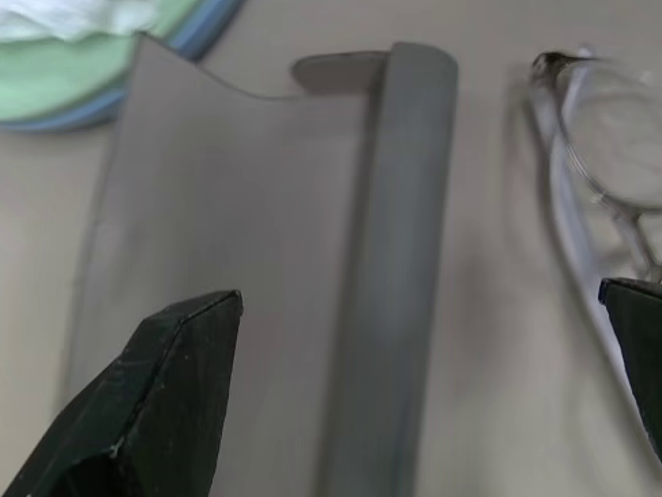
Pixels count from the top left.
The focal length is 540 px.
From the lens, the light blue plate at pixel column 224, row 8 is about 223 mm away.
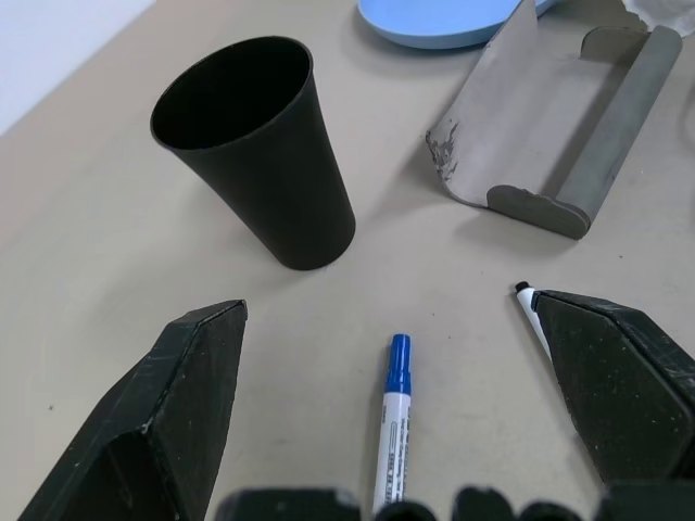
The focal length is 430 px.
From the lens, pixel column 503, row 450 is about 191 mm away.
